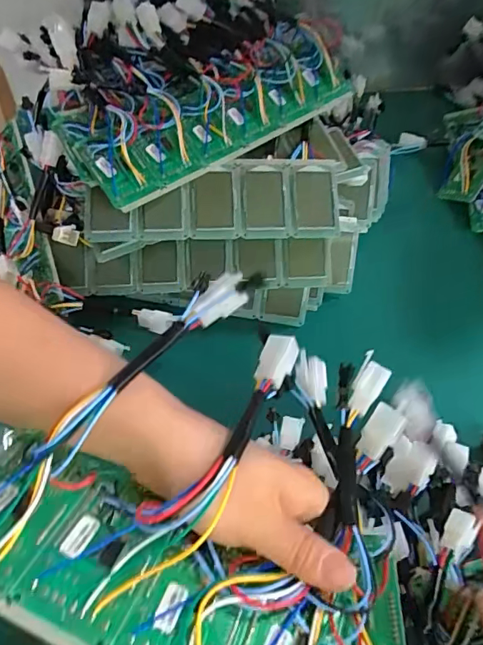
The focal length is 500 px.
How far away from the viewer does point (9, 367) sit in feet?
0.860

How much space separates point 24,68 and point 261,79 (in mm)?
284

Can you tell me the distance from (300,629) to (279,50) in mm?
548

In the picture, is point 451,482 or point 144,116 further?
point 144,116

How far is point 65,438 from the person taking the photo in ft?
0.792

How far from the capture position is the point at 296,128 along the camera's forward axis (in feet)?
1.718

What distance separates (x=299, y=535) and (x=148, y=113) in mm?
405

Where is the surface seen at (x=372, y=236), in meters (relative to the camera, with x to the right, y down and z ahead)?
(0.152, -0.100, 0.577)

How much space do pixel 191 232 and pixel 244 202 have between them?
5.9 cm

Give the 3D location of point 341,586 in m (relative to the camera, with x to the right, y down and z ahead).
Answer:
(0.048, 0.125, 0.235)

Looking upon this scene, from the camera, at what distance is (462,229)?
58.2 centimetres

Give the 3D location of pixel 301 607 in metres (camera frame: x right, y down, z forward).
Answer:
(0.029, 0.135, 0.236)

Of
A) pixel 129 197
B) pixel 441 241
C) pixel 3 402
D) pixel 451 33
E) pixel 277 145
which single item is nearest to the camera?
pixel 3 402

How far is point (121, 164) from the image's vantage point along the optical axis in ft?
1.496

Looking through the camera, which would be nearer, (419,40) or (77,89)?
(77,89)

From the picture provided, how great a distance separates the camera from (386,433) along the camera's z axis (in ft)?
0.908

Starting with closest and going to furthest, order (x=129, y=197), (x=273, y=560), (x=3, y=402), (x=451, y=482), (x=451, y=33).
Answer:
(x=273, y=560)
(x=3, y=402)
(x=451, y=482)
(x=129, y=197)
(x=451, y=33)

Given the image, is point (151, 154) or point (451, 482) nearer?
point (451, 482)

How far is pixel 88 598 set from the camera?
0.217 metres

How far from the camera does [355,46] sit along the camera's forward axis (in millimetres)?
761

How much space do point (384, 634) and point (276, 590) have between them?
0.063m

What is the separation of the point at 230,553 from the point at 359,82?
64.6 centimetres

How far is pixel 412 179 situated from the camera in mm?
628
